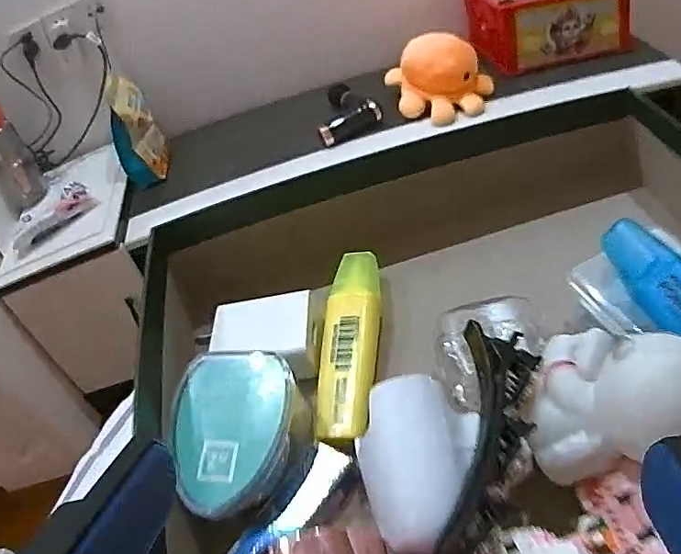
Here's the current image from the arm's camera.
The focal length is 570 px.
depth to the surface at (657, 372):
5.8 inches
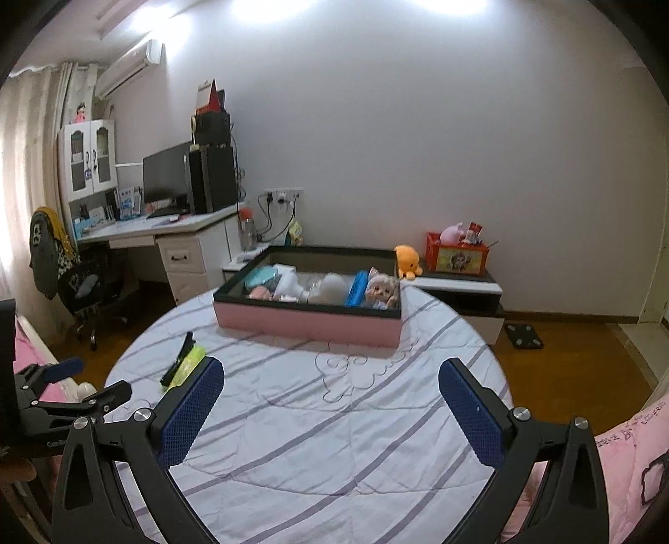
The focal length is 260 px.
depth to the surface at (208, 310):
16.7 inches
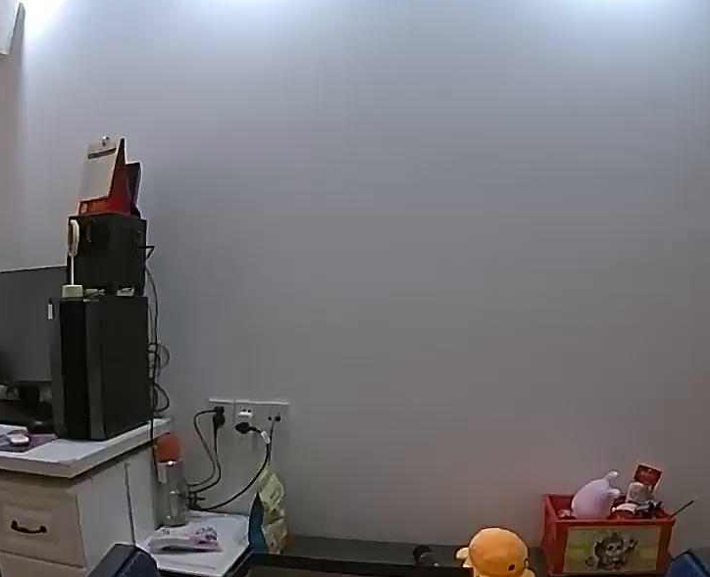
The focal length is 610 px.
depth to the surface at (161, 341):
68.4 inches
